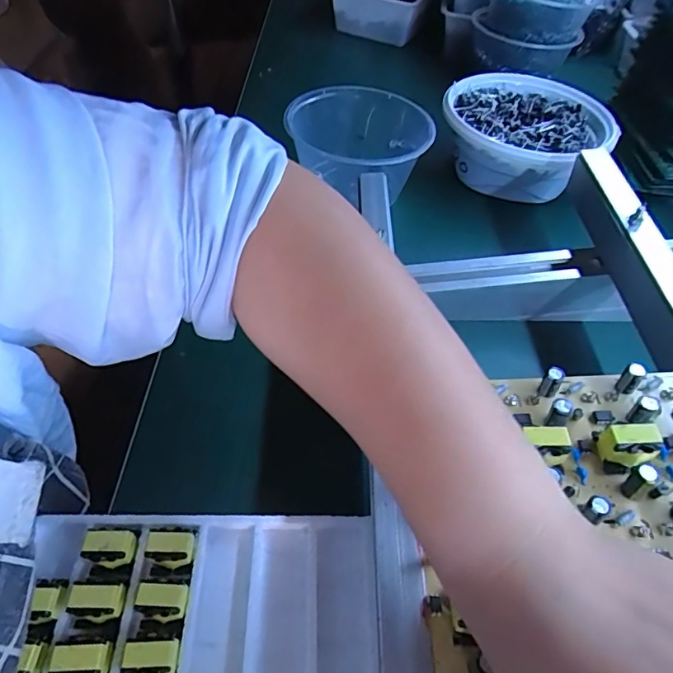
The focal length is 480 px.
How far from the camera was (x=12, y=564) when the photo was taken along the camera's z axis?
0.670ft

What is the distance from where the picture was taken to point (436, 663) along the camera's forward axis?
0.658 ft

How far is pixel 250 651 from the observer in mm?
247

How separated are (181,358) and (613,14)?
2.888 ft

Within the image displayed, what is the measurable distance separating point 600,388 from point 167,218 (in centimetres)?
24.5

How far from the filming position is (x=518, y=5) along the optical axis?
1.963 ft

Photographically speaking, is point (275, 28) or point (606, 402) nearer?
point (606, 402)

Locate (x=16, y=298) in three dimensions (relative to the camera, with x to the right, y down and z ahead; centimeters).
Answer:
(-11.8, -1.4, 17.9)

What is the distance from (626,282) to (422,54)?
0.57m

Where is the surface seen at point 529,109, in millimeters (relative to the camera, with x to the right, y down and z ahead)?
(224, -263, 560)

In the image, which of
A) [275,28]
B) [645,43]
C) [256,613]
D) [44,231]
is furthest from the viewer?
[275,28]

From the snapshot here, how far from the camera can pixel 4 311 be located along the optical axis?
0.18 m

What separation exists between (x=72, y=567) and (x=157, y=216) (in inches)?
7.64

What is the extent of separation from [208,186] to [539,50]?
1.964 feet

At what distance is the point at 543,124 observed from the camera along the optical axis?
548mm

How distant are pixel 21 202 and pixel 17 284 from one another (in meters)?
0.03

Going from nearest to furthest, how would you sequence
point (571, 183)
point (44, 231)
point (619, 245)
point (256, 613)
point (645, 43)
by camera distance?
point (44, 231) → point (256, 613) → point (619, 245) → point (571, 183) → point (645, 43)

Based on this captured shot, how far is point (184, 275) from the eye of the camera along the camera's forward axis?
21.1 centimetres

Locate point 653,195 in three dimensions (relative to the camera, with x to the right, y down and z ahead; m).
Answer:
(0.367, -0.163, 0.560)

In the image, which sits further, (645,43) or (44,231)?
(645,43)

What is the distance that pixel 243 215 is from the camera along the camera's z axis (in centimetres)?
20.3

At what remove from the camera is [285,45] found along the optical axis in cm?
116.2

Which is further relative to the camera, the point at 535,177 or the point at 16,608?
the point at 535,177
